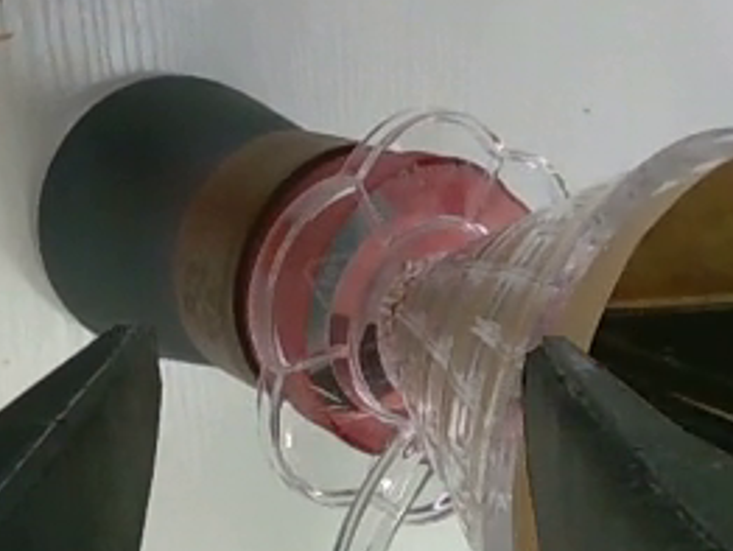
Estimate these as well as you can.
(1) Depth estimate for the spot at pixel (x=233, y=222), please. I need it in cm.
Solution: Estimated at 27.0 centimetres.
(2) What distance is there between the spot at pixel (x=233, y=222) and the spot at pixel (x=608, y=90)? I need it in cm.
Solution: My estimate is 25.5 centimetres.
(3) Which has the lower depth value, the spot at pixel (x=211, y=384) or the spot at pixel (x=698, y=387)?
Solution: Going with the spot at pixel (x=698, y=387).
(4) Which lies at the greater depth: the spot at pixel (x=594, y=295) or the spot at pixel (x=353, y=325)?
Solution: It's the spot at pixel (x=353, y=325).
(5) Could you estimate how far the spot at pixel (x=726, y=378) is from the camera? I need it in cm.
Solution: The depth is 17.1 centimetres.
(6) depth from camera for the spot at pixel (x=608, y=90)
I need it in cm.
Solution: It's about 47.4 centimetres away.
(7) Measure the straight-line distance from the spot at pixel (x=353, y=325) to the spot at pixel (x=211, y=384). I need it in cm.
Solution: Somewhere around 15.6 centimetres.
